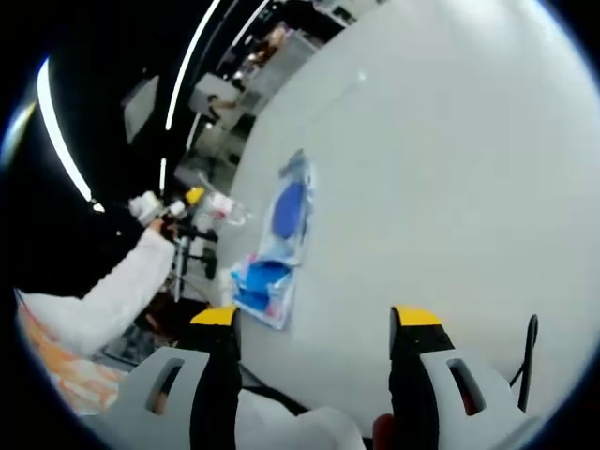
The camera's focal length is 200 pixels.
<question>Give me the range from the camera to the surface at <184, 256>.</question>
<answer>I'd estimate 68.2 cm.</answer>
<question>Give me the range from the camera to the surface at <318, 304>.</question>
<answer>I'd estimate 23.8 cm.</answer>
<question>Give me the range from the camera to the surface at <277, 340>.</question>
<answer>I'd estimate 27.4 cm.</answer>
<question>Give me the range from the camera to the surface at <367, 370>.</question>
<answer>I'd estimate 15.1 cm.</answer>
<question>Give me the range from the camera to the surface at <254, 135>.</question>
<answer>I'd estimate 91.4 cm.</answer>
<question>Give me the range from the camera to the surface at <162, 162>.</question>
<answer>I'd estimate 362.1 cm.</answer>
